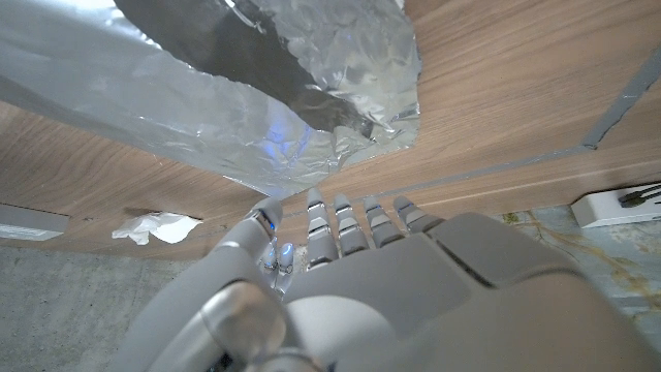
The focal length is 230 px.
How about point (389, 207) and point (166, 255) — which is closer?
point (389, 207)

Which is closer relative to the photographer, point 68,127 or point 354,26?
point 354,26

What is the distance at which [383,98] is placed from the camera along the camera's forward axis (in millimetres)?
183

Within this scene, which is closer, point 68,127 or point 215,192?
point 68,127

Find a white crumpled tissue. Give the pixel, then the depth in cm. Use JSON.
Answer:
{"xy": [156, 226], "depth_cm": 42.0}

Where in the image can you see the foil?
(238, 93)

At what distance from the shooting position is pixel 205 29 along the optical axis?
0.131 metres

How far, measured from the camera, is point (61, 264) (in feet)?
2.459

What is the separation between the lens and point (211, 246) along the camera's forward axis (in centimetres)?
72.7

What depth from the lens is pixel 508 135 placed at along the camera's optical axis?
24.2 cm

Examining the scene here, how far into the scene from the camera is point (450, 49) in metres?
0.152

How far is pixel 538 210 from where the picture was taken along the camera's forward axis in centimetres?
48.1

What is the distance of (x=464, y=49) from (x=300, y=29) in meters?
0.108

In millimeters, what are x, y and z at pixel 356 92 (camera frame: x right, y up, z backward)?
(24, 72, -180)

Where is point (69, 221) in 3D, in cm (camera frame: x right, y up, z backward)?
(-51.3, -5.4, -46.1)

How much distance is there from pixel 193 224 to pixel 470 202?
21.88 inches

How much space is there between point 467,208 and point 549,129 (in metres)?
0.244

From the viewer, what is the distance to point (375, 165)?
292 millimetres

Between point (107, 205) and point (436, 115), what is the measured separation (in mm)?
507
